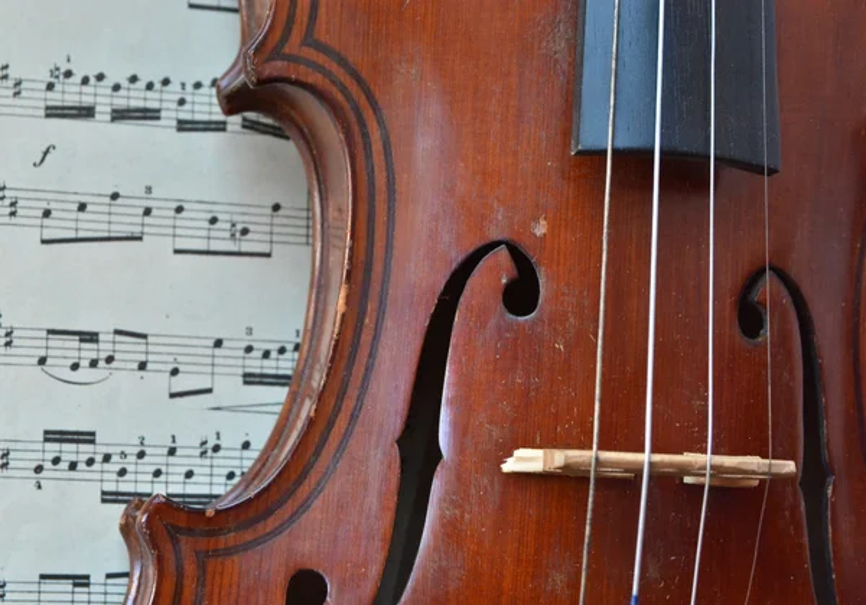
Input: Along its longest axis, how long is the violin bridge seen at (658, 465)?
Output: 4.1 centimeters
